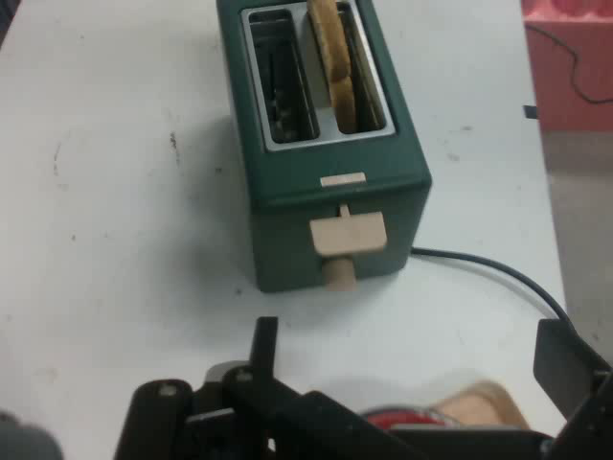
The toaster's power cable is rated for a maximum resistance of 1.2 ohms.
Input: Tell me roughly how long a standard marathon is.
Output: A standard marathon is about 42.2 kilometres long.
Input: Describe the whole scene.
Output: A dark green two-slot toaster with beige controls stands on a scuffed white table, with bread sticking out of one slot. A black cable runs off to the right, and the dark parts of a gripper fill the bottom of the view. A red object and a tan one are partly hidden behind the gripper.
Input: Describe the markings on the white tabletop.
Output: Small dark scuffs and specks
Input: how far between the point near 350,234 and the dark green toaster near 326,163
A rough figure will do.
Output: 52 mm
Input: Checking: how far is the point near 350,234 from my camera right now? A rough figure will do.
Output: 389 mm
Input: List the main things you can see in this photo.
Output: A green toaster with bread in one slot, a black cable, a white table, a black gripper, and part of a red object beside a tan one.
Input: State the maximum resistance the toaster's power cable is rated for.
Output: 1.2 ohms
